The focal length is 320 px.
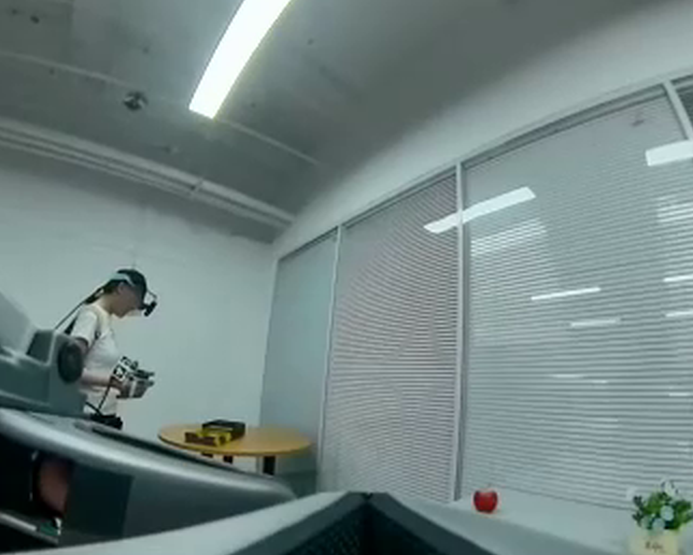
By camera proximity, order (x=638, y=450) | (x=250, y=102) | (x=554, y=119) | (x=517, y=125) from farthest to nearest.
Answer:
(x=250, y=102)
(x=517, y=125)
(x=554, y=119)
(x=638, y=450)

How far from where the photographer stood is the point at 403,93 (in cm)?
251.8

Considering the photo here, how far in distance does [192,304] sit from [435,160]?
2.487 metres

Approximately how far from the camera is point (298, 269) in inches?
121.26

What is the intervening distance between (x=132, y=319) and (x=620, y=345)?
3438 mm

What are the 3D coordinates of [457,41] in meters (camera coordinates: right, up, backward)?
(0.791, 1.801, -2.152)

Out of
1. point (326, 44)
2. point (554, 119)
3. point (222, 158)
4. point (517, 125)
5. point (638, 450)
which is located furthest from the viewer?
point (222, 158)

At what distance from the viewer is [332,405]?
83.58 inches

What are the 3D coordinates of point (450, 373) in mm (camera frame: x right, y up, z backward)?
(512, -462, -1484)

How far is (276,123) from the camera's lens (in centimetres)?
335.1

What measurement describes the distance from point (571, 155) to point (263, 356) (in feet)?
9.850

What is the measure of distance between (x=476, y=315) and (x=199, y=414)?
2576 millimetres

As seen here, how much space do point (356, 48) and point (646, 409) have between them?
3076mm

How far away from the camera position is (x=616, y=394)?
89.3cm

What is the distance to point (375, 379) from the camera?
6.156 ft

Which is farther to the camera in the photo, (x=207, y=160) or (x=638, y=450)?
(x=207, y=160)

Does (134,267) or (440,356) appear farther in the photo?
(134,267)

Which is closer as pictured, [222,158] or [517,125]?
[517,125]

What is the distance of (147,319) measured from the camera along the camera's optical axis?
2748mm

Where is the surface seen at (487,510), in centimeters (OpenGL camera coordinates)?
(44.8, -73.3, -80.8)

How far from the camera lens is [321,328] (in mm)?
2487

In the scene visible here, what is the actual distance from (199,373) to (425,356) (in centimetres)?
221.0

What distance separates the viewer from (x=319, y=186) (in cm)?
319.7
